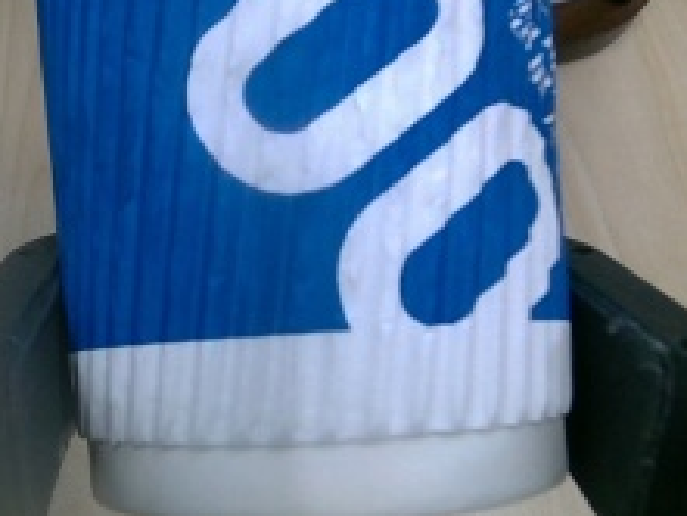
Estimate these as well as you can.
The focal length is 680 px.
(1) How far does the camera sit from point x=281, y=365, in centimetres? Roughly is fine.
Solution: 6 cm
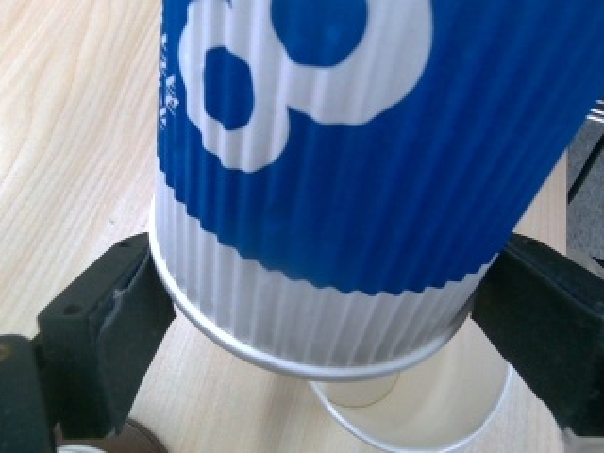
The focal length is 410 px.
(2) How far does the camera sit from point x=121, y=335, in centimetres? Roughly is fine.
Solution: 7 cm
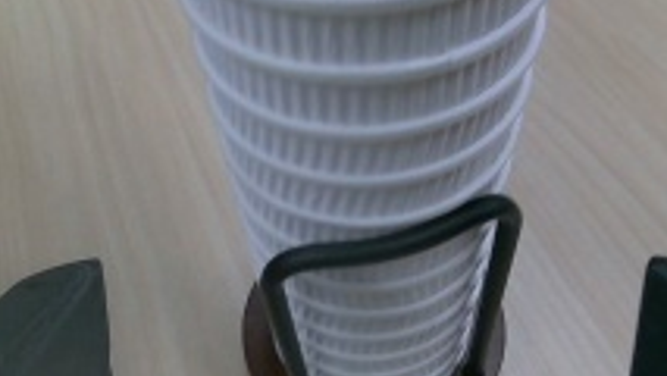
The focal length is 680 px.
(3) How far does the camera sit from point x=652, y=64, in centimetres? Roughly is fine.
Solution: 37 cm
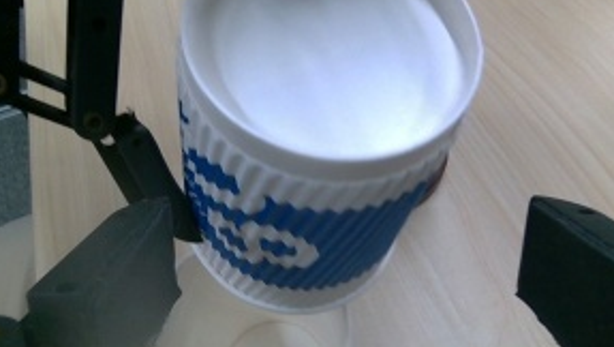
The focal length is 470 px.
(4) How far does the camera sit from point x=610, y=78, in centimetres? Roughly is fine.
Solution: 35 cm
